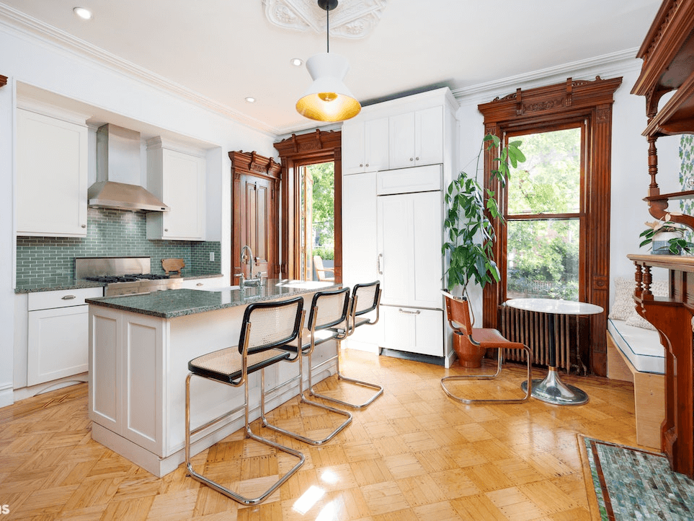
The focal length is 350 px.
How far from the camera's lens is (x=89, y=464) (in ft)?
6.45

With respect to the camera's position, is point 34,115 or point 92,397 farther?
point 34,115

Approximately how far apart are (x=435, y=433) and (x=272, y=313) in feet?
4.66

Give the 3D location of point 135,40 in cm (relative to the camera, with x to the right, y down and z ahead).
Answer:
(-183, -191, 301)

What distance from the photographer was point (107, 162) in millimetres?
3726

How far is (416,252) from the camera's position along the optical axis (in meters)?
3.83

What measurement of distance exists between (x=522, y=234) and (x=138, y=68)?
14.3 ft

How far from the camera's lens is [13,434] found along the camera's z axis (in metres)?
2.29

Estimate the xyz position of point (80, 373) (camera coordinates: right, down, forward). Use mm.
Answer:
(-2438, 1031, 3170)

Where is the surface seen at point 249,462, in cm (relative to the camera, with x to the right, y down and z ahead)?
(-56, 116, 200)

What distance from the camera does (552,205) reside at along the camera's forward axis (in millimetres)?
3745

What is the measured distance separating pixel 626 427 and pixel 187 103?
16.9ft

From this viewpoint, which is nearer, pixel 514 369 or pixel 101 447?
pixel 101 447

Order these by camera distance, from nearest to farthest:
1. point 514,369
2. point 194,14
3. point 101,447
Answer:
point 101,447
point 194,14
point 514,369

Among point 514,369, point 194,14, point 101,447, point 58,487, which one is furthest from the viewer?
point 514,369

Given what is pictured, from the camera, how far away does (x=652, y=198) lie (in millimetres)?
1917

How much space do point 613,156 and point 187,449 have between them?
14.0 feet

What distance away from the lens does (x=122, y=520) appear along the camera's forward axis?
155cm

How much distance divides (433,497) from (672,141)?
3.64 metres

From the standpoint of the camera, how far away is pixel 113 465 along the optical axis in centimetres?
195

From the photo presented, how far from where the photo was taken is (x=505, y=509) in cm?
164

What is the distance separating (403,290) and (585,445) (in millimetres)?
2107

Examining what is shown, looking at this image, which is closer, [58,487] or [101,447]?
[58,487]
